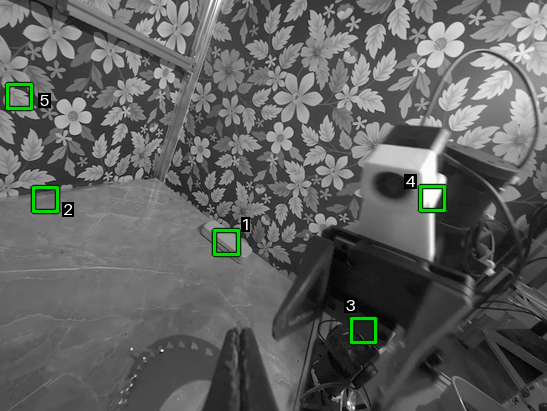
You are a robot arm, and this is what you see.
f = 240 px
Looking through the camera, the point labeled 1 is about 27.7 inches away.
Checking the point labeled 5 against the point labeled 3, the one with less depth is the point labeled 3.
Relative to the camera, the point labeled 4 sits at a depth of 6.4 inches.
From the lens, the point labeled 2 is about 19.9 inches away.
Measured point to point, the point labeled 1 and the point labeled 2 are 18.2 inches apart.
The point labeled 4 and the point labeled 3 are 4.2 inches apart.
